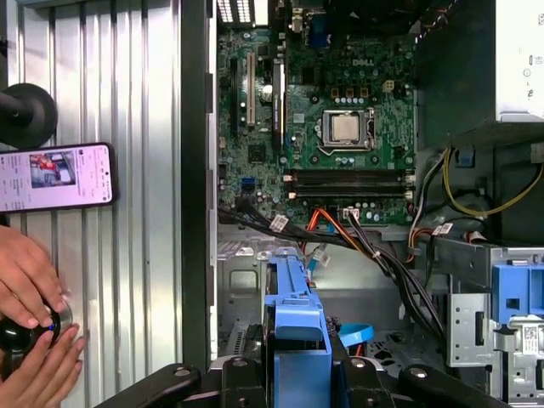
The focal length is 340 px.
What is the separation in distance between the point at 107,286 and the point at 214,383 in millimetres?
379

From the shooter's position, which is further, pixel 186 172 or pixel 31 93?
pixel 31 93

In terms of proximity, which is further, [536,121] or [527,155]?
[527,155]

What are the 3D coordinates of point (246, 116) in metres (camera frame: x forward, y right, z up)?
(0.411, -0.030, 0.112)

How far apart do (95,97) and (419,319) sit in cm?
45.7

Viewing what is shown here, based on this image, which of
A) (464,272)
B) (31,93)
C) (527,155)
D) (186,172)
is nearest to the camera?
(186,172)

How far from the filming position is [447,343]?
27.9cm

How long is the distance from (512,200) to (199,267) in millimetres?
336

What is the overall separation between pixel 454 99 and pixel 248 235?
274mm

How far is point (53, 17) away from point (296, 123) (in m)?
0.344

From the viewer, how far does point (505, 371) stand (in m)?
0.278

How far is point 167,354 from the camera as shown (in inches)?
17.13

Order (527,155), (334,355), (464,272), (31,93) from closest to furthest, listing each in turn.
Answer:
(334,355) → (464,272) → (527,155) → (31,93)

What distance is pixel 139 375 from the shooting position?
0.437m

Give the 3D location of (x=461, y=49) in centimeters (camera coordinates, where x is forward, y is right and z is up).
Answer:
(32.7, 18.8, 15.6)

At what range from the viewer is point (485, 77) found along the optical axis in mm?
290

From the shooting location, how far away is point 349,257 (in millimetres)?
435

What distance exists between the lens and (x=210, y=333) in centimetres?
26.8

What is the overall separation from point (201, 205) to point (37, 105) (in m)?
0.318

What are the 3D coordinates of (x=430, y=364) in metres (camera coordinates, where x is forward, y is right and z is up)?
(0.366, 0.175, -0.171)

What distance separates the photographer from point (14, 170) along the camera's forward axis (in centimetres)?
42.0

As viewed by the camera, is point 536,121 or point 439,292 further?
point 439,292

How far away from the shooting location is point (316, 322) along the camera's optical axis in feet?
0.435
